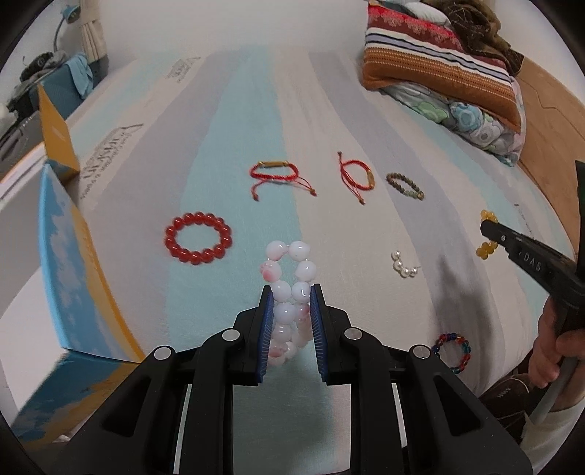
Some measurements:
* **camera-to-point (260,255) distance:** 23.8 cm
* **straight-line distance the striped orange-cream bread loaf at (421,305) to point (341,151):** no striped orange-cream bread loaf visible
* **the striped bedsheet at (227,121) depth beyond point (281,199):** 12.2 cm
